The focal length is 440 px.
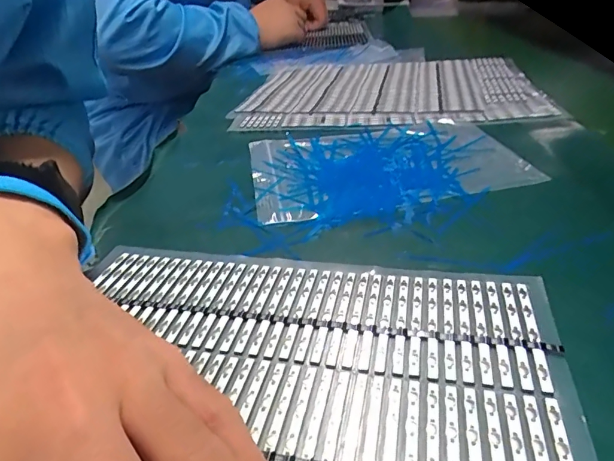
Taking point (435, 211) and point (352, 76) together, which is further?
point (352, 76)

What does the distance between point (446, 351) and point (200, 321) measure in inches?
4.24

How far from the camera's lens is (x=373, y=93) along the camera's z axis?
49.3 cm

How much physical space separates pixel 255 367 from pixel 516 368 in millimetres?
101

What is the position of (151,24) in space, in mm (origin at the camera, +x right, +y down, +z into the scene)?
(-223, -296, 636)

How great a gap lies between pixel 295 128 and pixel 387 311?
25.7 centimetres

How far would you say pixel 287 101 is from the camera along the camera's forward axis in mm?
495

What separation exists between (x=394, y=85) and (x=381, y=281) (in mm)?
358

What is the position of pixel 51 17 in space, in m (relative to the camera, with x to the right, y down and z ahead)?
(-0.151, -0.126, 0.262)

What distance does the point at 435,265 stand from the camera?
0.735 feet

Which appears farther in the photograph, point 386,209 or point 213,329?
point 386,209

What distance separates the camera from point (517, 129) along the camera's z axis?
1.257 feet

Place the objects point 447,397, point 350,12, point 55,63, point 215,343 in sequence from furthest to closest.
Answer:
point 350,12, point 55,63, point 215,343, point 447,397

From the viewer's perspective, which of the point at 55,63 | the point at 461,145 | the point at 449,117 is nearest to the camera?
the point at 55,63

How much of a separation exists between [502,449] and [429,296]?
7.5cm

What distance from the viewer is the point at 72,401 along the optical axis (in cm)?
11.7

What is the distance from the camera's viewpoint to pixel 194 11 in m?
0.688

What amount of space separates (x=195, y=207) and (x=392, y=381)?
0.622 feet

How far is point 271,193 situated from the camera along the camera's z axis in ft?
0.985

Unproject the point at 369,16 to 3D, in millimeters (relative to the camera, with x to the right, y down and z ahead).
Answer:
(150, -512, 1059)

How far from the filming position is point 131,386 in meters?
0.129

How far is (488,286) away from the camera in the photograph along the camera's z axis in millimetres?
207

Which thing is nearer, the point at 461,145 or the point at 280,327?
the point at 280,327
